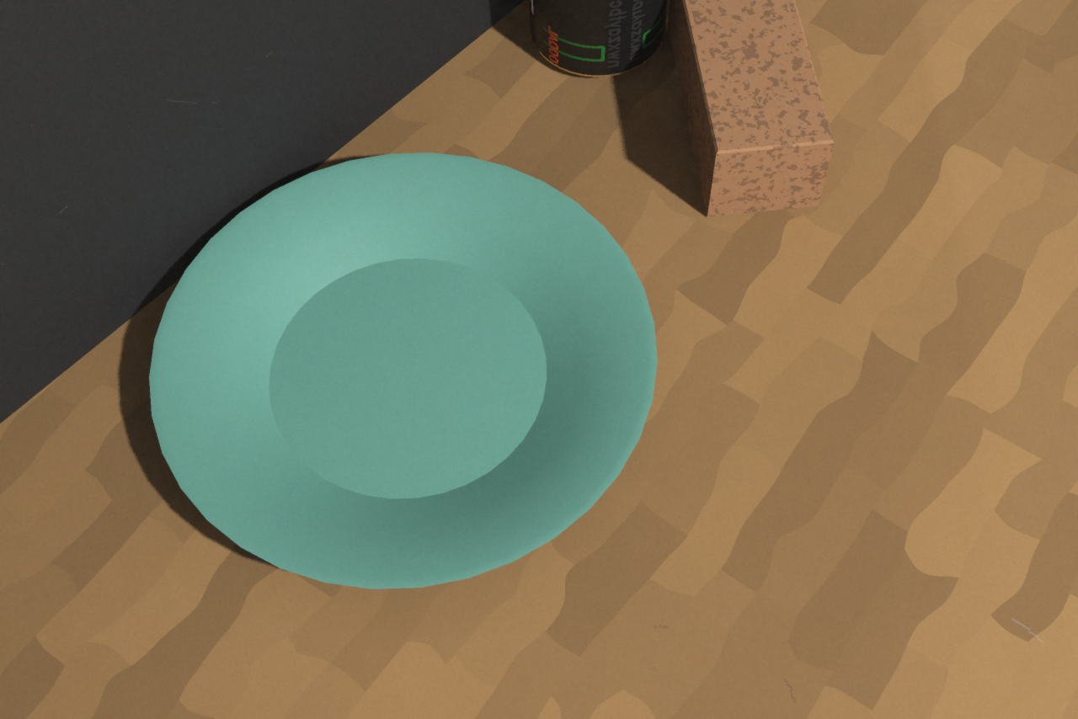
Q1. What's the distance from my viewpoint to the plate near column 402, row 370 (mm)? Digits only.
A1. 468

Q2. Tell me if the spot at column 765, row 71 is beyond 200 millimeters from the camera.
A2. yes

Q3. Is it the spot at column 820, row 689 or the spot at column 777, row 73 that's closer to the camera?
A3. spot at column 820, row 689

Q4. Say the depth of the spot at column 652, row 255. Measure in mm. Digits only.
A4. 495

Q5. What is the distance between the camera and the spot at column 272, row 486 (mm)? Digits only.
A5. 440

Q6. Range to the spot at column 830, row 665 (mm)? Digits only.
A6. 417

Q7. So is the spot at column 77, row 198 further from the camera than 620 millimeters, would you say?
A7. no

